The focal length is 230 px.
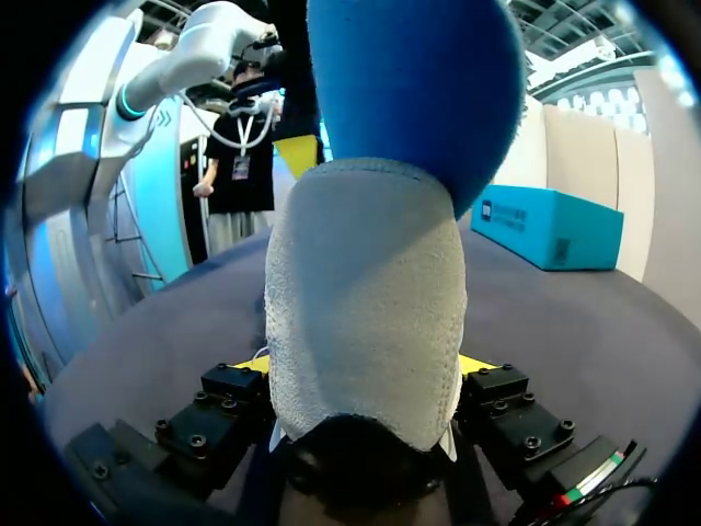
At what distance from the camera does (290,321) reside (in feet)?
0.20

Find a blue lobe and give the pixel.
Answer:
[411, 89]

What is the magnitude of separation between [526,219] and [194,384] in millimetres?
530

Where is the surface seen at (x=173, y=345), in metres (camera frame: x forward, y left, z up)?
(0.151, 0.179, -0.071)

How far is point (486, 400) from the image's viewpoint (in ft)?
0.21

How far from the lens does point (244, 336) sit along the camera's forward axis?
0.18 meters

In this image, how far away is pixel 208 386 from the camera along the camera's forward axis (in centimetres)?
6.4

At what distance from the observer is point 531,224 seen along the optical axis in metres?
0.34

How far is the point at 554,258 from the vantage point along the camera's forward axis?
304 mm

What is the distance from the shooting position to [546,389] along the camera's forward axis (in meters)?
0.11

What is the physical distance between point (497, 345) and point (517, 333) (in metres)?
0.03

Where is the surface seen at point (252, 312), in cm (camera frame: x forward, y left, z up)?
(21.8, 11.8, -4.5)

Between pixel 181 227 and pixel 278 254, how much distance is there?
8.754 ft

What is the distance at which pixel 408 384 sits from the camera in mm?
55

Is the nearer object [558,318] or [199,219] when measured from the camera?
[558,318]

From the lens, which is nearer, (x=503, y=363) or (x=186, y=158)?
(x=503, y=363)

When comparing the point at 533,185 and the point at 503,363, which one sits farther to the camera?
the point at 533,185

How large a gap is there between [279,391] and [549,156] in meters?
2.43
